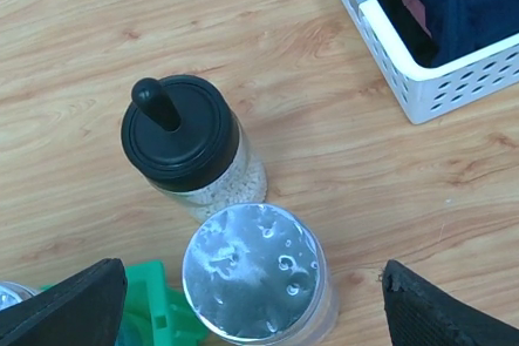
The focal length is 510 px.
### What distance along the pointing axis separates the jaws from the white perforated basket at x=432, y=92? Measure in cm. Round it. Tell me briefly.
About 17 cm, forward only.

### Which way to the white perforated basket at x=432, y=92 from the tool tip, left or right? Tell me briefly.
Right!

